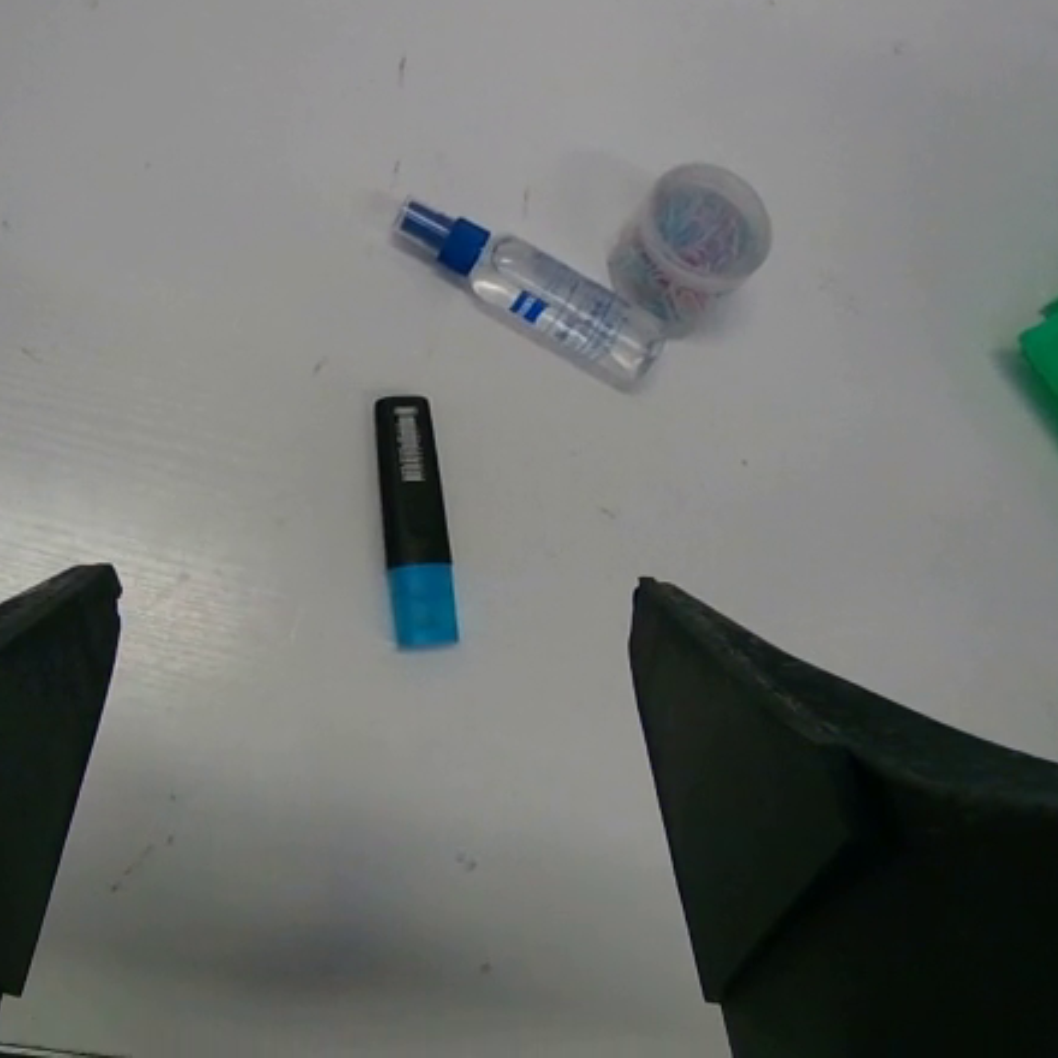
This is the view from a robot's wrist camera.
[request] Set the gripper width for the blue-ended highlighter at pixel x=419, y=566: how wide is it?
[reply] About 2.6 centimetres
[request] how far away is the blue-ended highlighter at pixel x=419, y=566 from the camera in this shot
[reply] About 37.9 centimetres
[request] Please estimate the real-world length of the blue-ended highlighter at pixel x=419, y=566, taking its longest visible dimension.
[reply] About 10.2 centimetres
